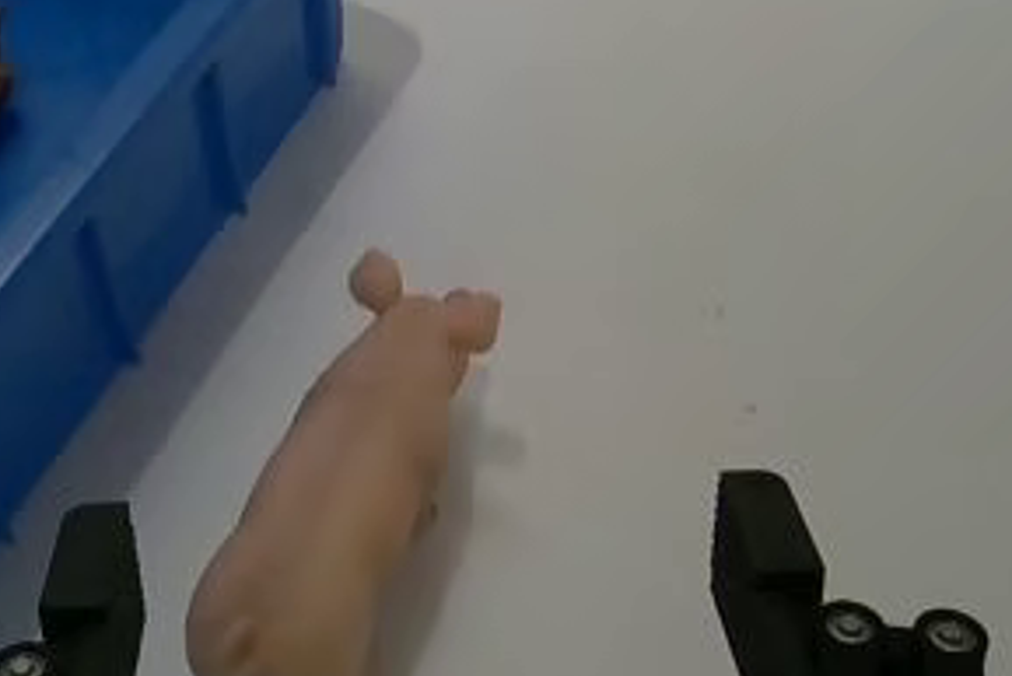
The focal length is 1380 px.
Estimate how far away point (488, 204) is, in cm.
34.2
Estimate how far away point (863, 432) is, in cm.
29.7
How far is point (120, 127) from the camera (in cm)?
26.2
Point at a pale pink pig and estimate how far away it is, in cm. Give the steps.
Pixel: (323, 527)
Edge pixels: (257, 484), (418, 544)
Size in pixels = sqrt((418 - 257)**2 + (544 - 484)**2) = 172 px
True size ~ 3.1 cm
Depth = focal length * true size / size in pixels = 1380 * 3.1 / 172 = 24.9 cm
